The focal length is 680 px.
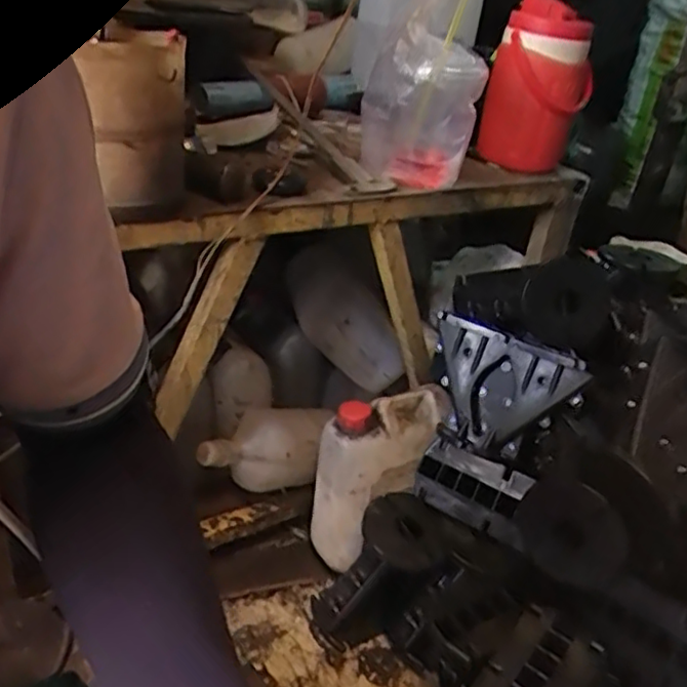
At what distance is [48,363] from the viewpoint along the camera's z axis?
1.065ft

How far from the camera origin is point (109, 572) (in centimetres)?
32.7

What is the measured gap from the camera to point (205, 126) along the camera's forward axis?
2.958 ft

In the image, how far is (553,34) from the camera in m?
1.026

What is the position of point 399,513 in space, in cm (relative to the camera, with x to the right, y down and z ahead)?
(7.5, 22.7, 91.0)

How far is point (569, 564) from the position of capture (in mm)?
776

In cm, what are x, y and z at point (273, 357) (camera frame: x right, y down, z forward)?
(-11.3, 2.2, 109.2)

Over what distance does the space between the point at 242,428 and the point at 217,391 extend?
99 mm

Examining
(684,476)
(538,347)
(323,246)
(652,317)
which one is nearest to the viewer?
(684,476)

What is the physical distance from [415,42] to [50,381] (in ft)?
2.238

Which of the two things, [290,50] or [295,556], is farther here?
[290,50]

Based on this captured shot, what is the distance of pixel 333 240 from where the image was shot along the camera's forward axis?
106.2cm

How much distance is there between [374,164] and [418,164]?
6.4cm

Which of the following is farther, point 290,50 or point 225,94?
point 290,50

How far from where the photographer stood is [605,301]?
3.147ft

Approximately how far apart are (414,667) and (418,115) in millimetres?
725

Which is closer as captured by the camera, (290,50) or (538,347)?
(538,347)

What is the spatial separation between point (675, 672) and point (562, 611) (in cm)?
12.5

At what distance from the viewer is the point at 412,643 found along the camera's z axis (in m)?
0.870

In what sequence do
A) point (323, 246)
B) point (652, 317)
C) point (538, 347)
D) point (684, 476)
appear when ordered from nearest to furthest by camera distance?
point (684, 476) → point (538, 347) → point (652, 317) → point (323, 246)

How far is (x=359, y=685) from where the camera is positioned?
846 millimetres

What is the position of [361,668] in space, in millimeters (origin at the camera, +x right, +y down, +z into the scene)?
(23, 412, 863)

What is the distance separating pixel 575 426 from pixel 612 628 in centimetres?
24.7
